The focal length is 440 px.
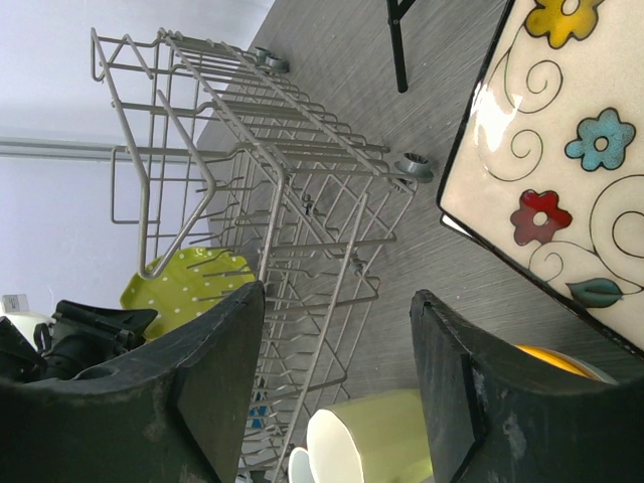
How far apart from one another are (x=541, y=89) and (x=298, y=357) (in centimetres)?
47.7

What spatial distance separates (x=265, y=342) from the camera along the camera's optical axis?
2.356 ft

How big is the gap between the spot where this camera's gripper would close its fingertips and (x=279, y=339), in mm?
522

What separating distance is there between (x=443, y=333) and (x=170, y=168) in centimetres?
104.0

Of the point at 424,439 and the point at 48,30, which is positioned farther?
the point at 48,30

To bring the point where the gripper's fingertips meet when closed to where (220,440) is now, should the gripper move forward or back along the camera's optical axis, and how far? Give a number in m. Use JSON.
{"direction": "back", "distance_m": 0.052}

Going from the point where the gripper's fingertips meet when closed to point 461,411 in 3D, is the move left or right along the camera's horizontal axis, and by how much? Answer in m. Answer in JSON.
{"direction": "right", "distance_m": 0.022}

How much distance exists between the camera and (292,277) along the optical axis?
2.069 ft

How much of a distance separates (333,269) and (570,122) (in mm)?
333

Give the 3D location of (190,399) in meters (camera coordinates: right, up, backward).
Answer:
(-0.023, -0.028, -0.078)

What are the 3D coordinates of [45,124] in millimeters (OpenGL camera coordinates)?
(-537, 228, -869)

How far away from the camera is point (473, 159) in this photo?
31.2 cm

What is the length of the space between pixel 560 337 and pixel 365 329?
0.230 m

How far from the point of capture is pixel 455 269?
37.2 cm

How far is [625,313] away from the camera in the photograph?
229 mm

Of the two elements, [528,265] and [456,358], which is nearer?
[456,358]

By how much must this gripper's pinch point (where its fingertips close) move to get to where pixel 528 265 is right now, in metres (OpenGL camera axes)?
(0.130, 0.002, -0.127)

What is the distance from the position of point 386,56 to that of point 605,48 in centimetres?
23.3

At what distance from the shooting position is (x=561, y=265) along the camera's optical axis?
260mm

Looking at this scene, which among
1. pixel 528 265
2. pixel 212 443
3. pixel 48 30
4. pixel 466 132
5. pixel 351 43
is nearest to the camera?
pixel 212 443

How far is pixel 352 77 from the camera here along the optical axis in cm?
48.6

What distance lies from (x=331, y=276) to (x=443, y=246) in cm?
17.9

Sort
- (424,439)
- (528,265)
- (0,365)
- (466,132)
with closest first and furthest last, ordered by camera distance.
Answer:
(528,265) → (466,132) → (424,439) → (0,365)

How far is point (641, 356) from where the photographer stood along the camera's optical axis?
0.221 metres

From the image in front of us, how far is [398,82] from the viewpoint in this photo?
1.333ft

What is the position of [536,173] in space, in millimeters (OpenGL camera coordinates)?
(141, 44, -277)

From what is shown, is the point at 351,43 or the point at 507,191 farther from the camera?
the point at 351,43
